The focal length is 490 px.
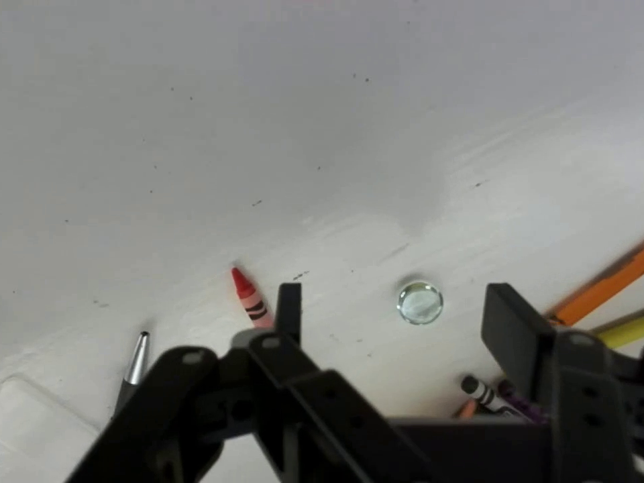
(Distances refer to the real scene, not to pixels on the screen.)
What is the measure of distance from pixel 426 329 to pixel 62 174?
173 mm

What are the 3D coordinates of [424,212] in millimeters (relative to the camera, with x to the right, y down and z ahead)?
(44, -13, 213)

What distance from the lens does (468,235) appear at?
0.712 ft

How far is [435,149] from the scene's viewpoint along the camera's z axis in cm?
20.4

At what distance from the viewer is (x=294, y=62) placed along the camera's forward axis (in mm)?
191

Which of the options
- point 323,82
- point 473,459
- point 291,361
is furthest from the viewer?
point 323,82

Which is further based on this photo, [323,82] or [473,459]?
[323,82]

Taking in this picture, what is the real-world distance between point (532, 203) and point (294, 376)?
15.3cm

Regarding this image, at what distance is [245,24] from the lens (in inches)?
7.29

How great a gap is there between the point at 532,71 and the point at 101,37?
0.17 m

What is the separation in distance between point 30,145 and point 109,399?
0.405 feet

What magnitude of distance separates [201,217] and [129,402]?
0.12 meters

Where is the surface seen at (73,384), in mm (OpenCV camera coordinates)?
(-119, 69, 232)

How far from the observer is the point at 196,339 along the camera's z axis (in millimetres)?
227

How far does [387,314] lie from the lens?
228 millimetres

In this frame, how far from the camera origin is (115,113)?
0.634 ft

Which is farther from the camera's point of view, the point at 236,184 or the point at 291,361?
the point at 236,184

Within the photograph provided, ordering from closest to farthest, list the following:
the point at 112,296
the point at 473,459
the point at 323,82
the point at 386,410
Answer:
the point at 473,459 < the point at 323,82 < the point at 112,296 < the point at 386,410

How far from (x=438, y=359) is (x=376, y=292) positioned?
0.05m

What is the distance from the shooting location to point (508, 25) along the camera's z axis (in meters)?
0.19

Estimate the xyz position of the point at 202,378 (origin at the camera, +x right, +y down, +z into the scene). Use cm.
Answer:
(-2.6, 3.0, 10.7)

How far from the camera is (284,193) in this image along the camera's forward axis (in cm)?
20.7

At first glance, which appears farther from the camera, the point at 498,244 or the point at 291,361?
the point at 498,244
